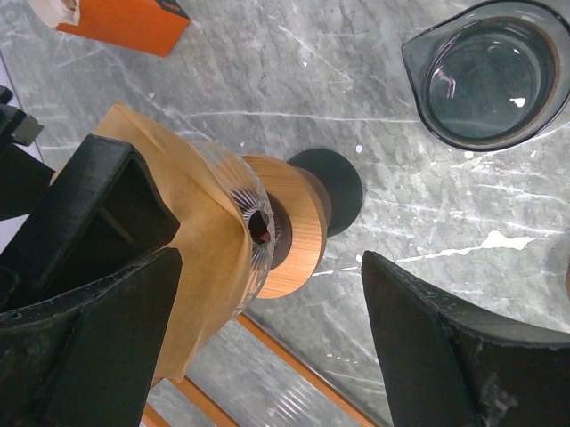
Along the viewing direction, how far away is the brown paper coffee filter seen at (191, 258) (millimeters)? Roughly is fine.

Maybe 177 mm.

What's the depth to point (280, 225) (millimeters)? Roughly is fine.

Depth: 226 mm.

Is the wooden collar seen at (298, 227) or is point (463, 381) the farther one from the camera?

The wooden collar seen at (298, 227) is the farther one.

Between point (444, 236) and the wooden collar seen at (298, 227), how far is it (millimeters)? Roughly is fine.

Around 171 mm.

